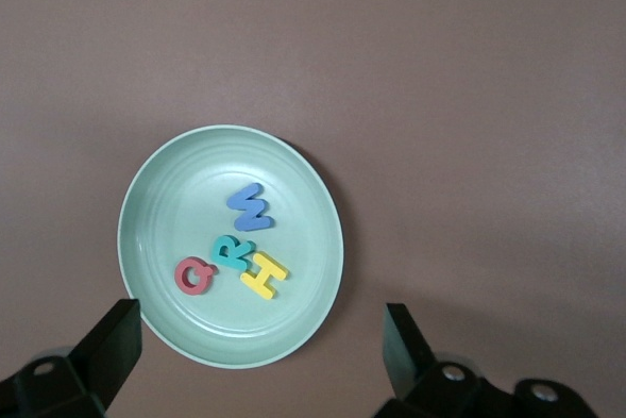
### How big is the sideways gap from the hand to the green plate at (175, 213), and which way, in inches? Number only. Count left as positive.
+3.6

### how far ahead along the gripper direction is the green plate at (175, 213)
Give it in inches. Number only.
8.2

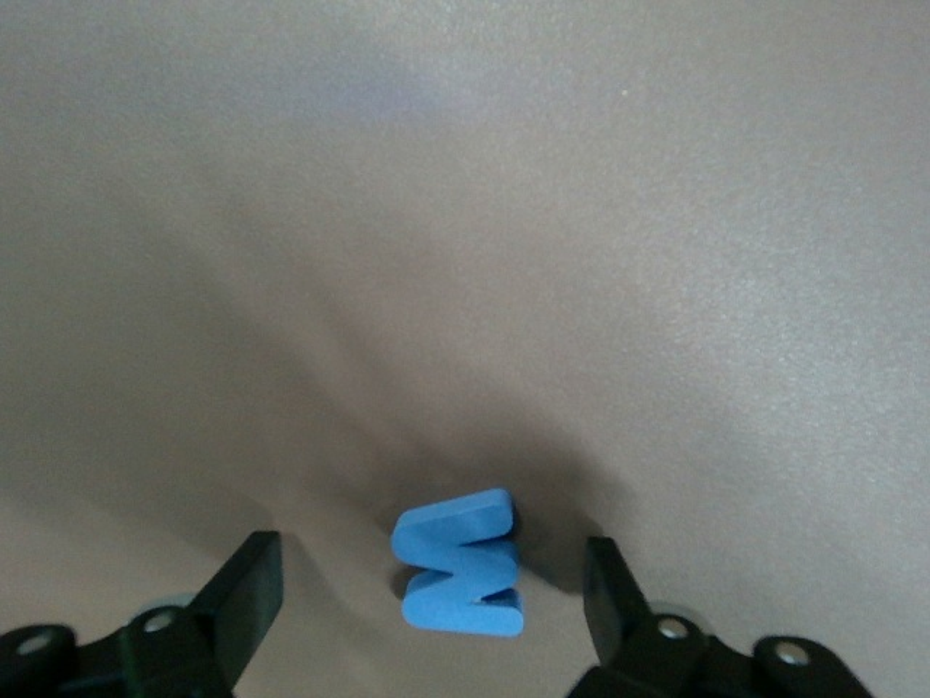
### How big is the sideways gap from the hand to the blue zigzag letter at (462, 595), and which way, in inches? Number only. Count left as positive.
-0.3

